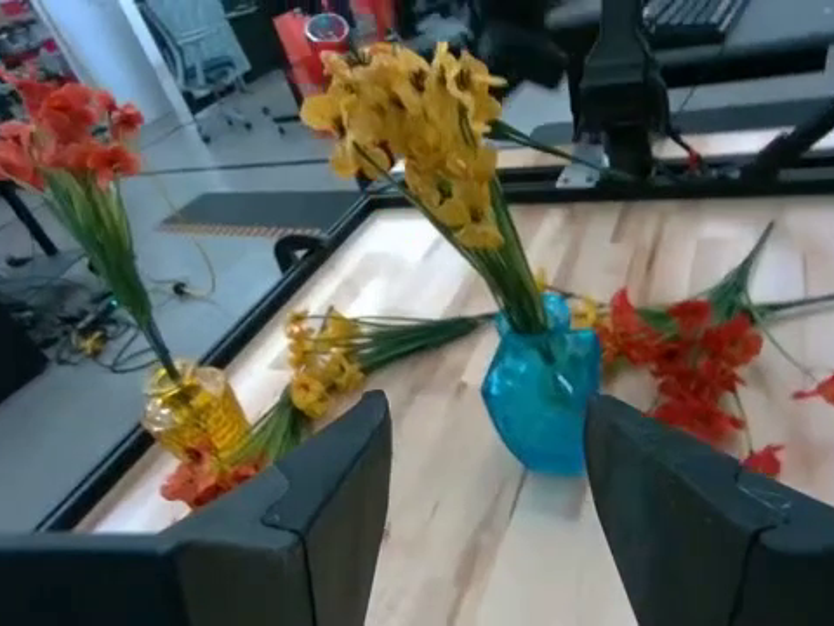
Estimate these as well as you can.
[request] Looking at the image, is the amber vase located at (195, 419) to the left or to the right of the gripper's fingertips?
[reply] left
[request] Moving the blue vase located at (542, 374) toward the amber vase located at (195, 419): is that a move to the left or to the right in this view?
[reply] left
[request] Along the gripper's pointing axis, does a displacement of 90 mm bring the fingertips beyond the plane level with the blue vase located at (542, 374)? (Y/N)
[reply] N
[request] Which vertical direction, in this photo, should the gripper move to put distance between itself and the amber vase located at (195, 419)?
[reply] up
